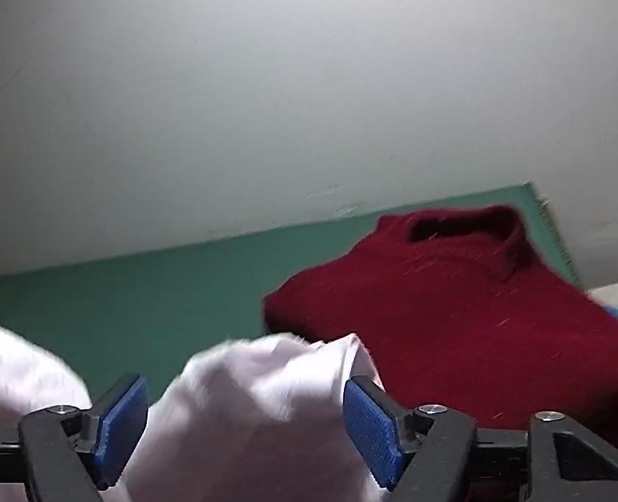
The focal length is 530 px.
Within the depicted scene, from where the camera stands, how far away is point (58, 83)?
1.865 ft

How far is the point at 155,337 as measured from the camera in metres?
0.48

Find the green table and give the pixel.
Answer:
(114, 296)

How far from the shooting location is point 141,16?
0.52 metres

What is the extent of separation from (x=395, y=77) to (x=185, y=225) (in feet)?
1.02

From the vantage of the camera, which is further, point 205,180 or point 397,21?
point 205,180

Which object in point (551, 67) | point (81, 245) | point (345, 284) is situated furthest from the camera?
point (81, 245)

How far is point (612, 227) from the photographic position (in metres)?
0.56

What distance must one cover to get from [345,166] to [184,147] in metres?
0.18

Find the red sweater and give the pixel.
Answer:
(457, 318)

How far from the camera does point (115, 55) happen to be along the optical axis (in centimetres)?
54.4

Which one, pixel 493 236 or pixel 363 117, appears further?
pixel 363 117

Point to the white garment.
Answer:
(242, 411)

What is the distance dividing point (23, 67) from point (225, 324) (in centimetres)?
41.2

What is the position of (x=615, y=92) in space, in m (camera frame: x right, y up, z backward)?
(0.332, 0.168, -0.486)

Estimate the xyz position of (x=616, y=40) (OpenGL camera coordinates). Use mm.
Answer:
(326, 216, -456)

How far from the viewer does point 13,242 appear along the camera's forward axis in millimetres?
712

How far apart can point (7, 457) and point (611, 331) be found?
284mm

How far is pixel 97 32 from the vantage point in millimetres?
529

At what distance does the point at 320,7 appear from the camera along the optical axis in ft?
1.61
